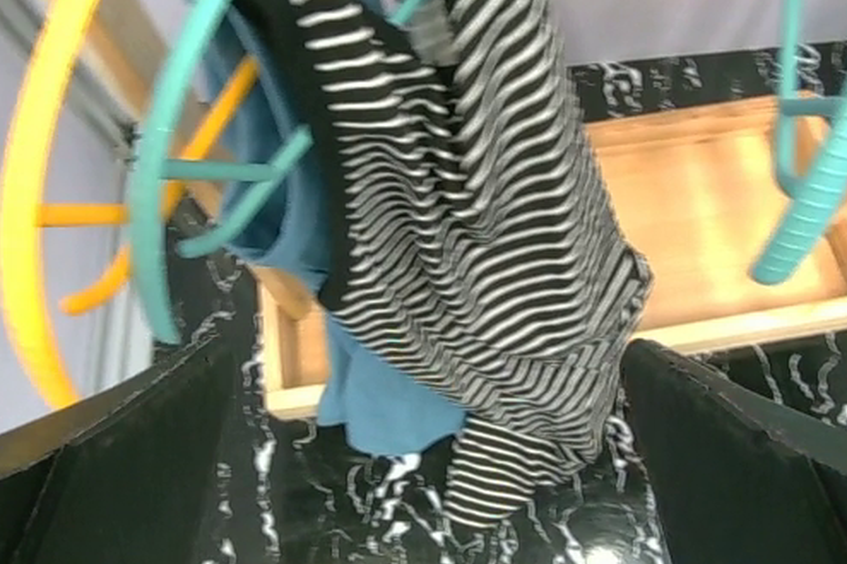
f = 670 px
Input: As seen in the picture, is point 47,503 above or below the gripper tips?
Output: below
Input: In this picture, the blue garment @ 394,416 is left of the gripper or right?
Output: left
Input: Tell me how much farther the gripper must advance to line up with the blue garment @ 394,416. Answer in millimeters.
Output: 178
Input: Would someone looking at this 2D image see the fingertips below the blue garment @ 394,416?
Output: no
